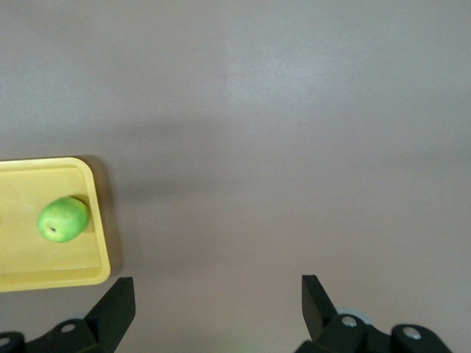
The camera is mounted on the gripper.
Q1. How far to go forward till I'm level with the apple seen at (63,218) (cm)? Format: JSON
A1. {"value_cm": 33.0}

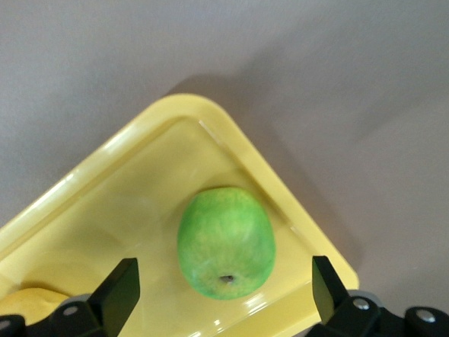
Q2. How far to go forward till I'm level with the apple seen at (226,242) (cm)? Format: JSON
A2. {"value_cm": 3.5}

